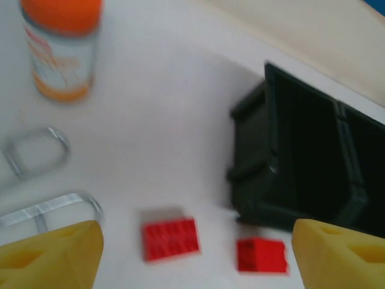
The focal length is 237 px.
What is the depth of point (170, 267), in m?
0.21
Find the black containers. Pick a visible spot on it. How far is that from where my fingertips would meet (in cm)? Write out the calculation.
Where the fingertips would meet: pixel (196, 232), depth ≈ 9.4 cm
Black containers: pixel (301, 162), depth ≈ 32.1 cm
Ahead = object depth - fingertip depth = 32.1 - 9.4 = 22.7 cm
Right of the fingertips ≈ 14.6 cm
Down from the fingertips ≈ -0.9 cm
Total distance = √(ahead² + right² + down²) = √(22.7² + 14.6² + (-0.9)²) = 27.0 cm
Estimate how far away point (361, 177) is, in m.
0.26
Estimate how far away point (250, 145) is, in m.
0.26
